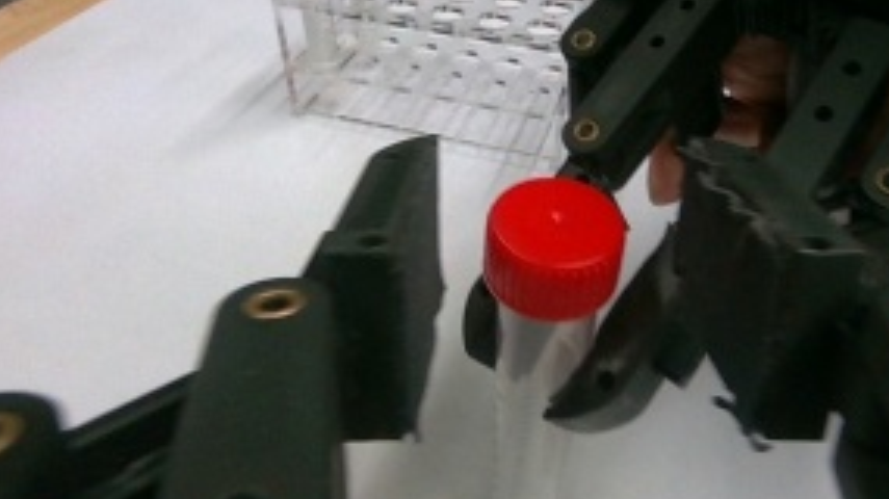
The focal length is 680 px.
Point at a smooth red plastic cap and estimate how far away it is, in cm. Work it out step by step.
Pixel: (556, 229)
Endpoints: (547, 320), (561, 180)
Span in the image = √((561 - 547)² + (320 - 180)²) = 141 px
True span ≈ 2.2 cm
Depth = focal length · true span / span in the image = 680 · 2.2 / 141 = 10.6 cm
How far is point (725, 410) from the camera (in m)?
0.24
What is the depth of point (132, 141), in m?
0.35
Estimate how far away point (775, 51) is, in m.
0.17
